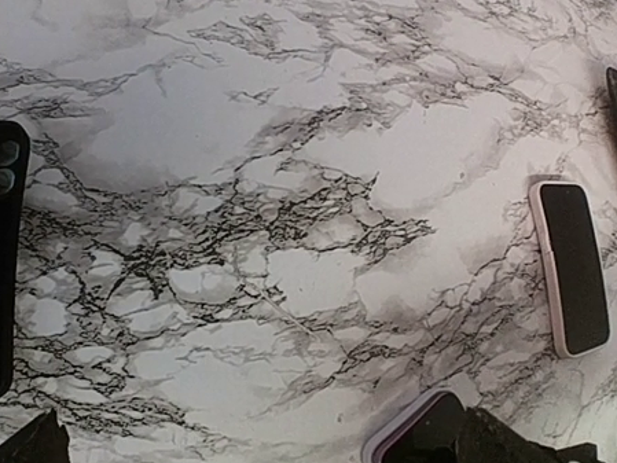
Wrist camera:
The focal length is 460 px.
Suppose a sheet of paper hides the photo's left half. Would most of the magenta phone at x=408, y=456 be hidden? No.
Nudging the magenta phone sideways with fingers on its right side in the camera's view: away from the gripper or toward the gripper? Toward the gripper.
